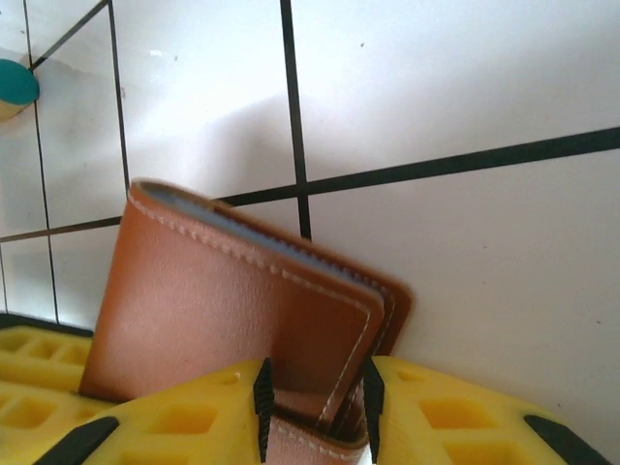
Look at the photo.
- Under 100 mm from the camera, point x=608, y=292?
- Yes.
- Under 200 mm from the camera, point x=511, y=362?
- Yes.
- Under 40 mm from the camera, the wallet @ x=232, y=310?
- No.
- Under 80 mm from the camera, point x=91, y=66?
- No.
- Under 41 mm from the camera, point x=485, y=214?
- No.
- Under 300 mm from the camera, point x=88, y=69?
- Yes.
